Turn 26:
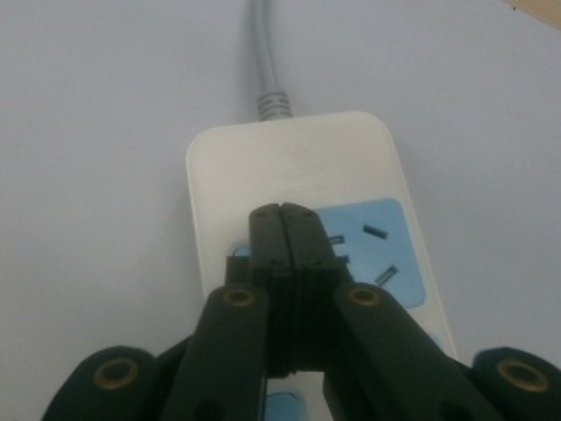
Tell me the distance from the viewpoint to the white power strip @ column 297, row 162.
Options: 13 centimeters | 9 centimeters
13 centimeters
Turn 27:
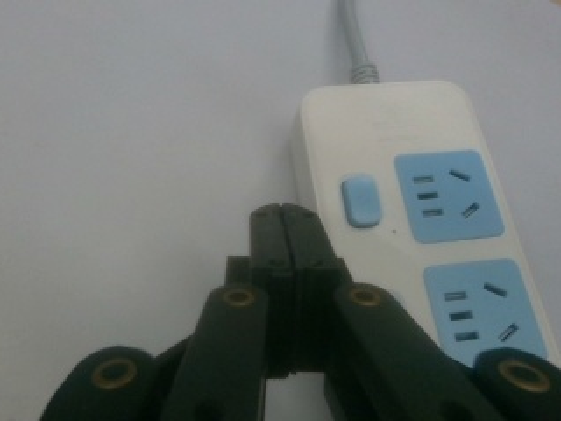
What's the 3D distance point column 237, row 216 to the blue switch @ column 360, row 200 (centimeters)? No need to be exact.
5 centimeters
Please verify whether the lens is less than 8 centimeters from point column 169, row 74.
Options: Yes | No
No
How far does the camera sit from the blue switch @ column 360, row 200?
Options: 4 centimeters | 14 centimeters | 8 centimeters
14 centimeters
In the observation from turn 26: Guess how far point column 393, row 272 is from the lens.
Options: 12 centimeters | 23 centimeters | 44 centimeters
12 centimeters
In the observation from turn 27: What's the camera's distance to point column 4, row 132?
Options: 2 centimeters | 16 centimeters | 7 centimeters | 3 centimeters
16 centimeters
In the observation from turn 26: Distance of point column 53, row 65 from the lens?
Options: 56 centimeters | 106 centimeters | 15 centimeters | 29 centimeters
15 centimeters
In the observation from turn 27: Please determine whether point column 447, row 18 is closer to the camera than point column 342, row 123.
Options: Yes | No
No
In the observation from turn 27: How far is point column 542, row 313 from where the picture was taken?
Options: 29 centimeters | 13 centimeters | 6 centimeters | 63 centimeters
13 centimeters
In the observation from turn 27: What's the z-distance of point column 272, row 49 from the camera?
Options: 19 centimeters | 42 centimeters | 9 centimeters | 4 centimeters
19 centimeters
